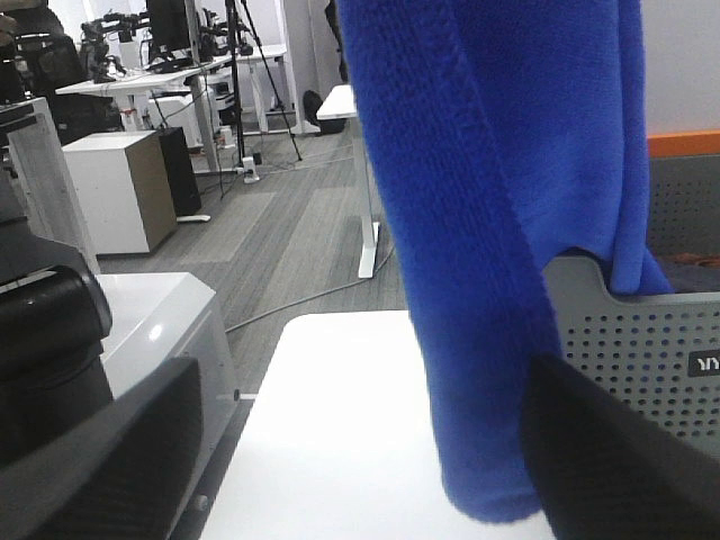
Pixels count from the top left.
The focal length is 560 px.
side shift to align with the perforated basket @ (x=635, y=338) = 18 centimetres right
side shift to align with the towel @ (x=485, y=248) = 3 centimetres right
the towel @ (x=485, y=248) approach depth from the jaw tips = 1 centimetre
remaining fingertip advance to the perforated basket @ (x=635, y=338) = 21 centimetres
